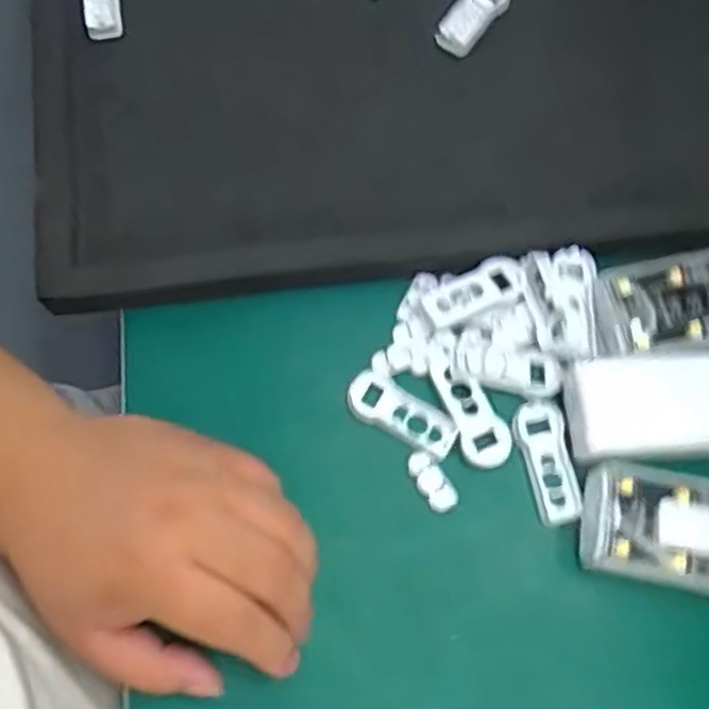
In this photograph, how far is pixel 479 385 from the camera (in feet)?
1.287

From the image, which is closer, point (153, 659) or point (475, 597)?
point (153, 659)

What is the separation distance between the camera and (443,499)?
1.255 ft

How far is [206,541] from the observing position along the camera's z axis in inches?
12.12

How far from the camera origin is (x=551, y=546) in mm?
381

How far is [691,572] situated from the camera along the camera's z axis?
0.360 meters

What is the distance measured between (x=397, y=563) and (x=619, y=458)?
11.3cm

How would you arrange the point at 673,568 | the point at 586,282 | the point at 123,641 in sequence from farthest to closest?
the point at 586,282 > the point at 673,568 > the point at 123,641

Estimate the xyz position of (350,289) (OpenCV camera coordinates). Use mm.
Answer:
(-3, -34, 413)

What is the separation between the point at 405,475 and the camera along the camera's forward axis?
0.383 metres

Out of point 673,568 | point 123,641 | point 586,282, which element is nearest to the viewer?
point 123,641

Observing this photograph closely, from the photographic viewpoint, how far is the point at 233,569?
0.310 meters

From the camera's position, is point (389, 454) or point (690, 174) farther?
point (690, 174)

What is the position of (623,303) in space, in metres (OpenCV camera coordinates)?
(0.132, -0.025, 0.399)

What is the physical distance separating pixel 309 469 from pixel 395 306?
0.306ft

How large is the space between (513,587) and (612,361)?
116 mm

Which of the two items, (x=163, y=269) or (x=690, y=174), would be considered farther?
(x=690, y=174)

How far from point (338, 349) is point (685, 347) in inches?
6.49

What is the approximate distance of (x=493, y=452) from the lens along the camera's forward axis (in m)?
0.387

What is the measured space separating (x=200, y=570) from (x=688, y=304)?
0.262 m

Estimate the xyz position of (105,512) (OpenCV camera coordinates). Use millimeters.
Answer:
(-97, 62, 307)

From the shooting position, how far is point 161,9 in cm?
57.8

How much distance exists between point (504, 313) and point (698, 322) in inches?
3.56
